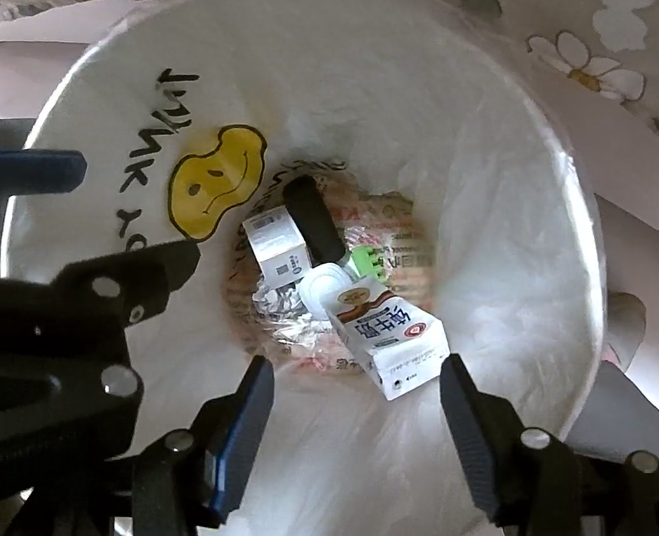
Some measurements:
Query: Estimate how far the yellow smiley @ (x=217, y=185) lies from the surface at (x=420, y=329) in the physical scene. (in cm)
Result: 17.7 cm
Query: how far the green brick @ (x=369, y=258) from the surface at (x=457, y=92)
(in cm)
Result: 26.6 cm
Query: ok so the green brick @ (x=369, y=258) and the yellow smiley @ (x=217, y=185), which one is further away from the camera in this shot
Result: The green brick
Query: How far off is the surface at (x=457, y=92) from whoever took this picture, in cm?
Result: 12.7 cm
Query: Need the farther of the surface at (x=455, y=312) and the surface at (x=188, y=233) from the camera.
Result: The surface at (x=188, y=233)
Query: how far away is the surface at (x=465, y=244) from the camera in this shot
(in cm)
Result: 22.0 cm
Query: Let me know the depth of the surface at (x=420, y=329). (in cm)
Result: 23.2 cm
